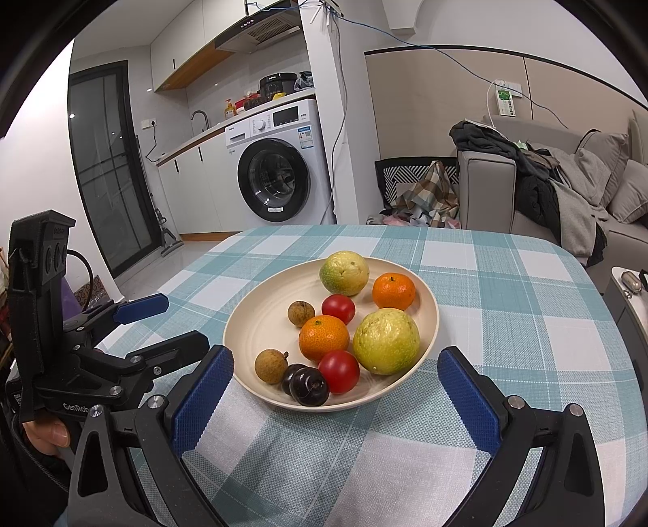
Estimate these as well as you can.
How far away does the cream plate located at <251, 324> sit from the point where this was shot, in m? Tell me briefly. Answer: The cream plate located at <251, 324> has a depth from the camera of 0.248 m.
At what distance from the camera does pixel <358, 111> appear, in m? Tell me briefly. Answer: From the lens, pixel <358, 111> is about 1.104 m away.
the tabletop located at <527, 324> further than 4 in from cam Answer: yes
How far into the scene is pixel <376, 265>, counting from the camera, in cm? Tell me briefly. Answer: In camera coordinates, pixel <376, 265> has a depth of 27.9 cm.
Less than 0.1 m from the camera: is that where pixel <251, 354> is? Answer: no
